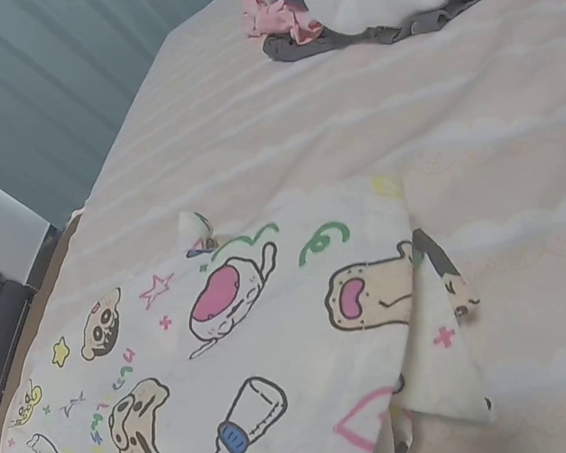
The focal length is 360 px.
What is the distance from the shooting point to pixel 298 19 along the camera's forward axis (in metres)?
0.425

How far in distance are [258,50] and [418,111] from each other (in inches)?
14.16

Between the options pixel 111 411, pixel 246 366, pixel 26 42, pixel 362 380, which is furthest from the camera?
pixel 26 42

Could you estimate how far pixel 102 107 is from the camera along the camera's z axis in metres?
1.614

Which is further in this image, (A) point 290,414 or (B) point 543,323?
(B) point 543,323

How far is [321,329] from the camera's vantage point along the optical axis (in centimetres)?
12.3

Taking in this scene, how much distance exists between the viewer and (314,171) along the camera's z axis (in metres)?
0.283

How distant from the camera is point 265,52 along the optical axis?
1.616 ft

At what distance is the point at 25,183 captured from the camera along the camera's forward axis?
5.821ft

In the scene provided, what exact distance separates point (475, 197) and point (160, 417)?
0.199 m

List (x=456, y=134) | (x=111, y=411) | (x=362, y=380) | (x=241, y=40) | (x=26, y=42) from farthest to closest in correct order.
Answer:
(x=26, y=42), (x=241, y=40), (x=456, y=134), (x=111, y=411), (x=362, y=380)

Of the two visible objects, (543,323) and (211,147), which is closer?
(543,323)

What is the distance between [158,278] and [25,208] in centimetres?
221.2

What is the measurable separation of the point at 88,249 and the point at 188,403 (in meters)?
0.391

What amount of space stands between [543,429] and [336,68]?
358 millimetres

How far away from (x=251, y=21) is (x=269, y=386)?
61.9 centimetres

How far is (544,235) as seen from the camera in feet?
0.537

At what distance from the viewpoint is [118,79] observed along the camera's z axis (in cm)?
153.5

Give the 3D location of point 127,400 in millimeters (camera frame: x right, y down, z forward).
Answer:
(-78, 84, 153)

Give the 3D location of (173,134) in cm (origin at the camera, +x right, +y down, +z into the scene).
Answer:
(-15.1, -13.6, 51.5)

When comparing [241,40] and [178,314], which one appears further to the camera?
[241,40]

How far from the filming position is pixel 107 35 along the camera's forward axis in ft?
4.571

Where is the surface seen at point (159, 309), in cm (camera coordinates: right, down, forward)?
(-6.4, 4.1, 17.7)
